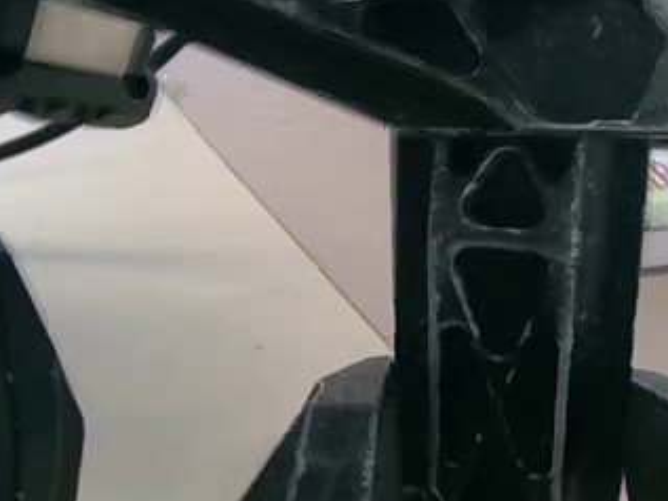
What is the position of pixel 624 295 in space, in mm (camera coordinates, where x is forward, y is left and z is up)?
(81, -30, -5)

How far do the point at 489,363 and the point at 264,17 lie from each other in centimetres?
4.0

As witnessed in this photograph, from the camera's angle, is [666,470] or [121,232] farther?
[121,232]

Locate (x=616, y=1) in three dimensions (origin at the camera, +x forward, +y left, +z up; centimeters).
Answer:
(6.8, -2.4, 2.1)

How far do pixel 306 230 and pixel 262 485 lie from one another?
1.008 feet

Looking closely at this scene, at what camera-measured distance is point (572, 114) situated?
0.069 metres

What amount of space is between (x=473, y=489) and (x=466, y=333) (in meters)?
0.018

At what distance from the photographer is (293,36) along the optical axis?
7.2 cm

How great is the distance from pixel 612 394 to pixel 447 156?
3.1 cm

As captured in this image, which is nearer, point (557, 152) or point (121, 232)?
point (557, 152)

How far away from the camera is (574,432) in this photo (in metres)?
0.085

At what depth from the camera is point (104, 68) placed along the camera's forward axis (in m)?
0.109

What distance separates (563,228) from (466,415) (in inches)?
0.91

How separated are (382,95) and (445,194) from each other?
0.037ft

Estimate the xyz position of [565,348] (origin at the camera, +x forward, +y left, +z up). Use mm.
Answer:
(80, -23, -10)

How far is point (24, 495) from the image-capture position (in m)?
0.145

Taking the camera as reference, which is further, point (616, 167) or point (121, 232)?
point (121, 232)

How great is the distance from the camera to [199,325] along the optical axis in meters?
0.306

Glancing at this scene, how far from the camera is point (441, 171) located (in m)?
0.078

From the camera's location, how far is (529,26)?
68 mm

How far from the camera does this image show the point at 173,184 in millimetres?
378
